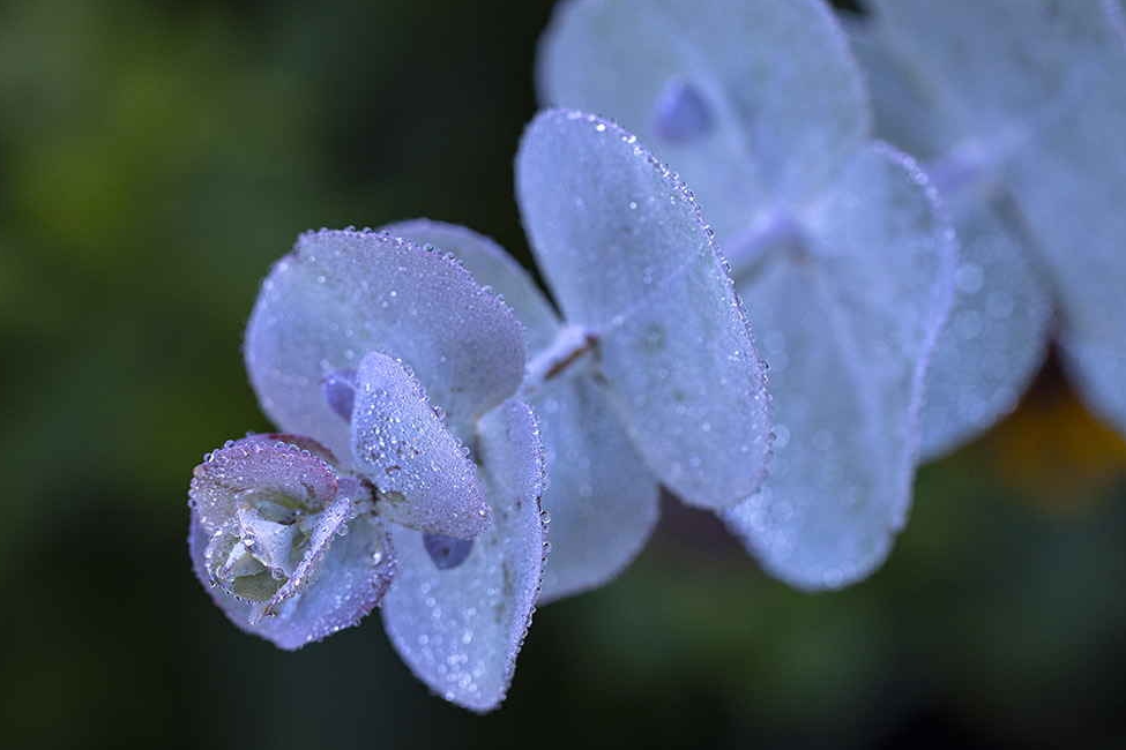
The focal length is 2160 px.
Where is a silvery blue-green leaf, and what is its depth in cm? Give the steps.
Location: (844, 372)
Edges: (807, 585), (886, 144)
Size in the image = √((886 − 807)² + (585 − 144)²) = 448 px
Physical size ≈ 3.7 cm
Distance from the camera = focal length × physical size / size in the image = 2160 × 3.7 / 448 = 17.8 cm
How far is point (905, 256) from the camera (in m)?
0.172
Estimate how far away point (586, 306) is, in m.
0.168
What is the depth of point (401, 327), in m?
0.160
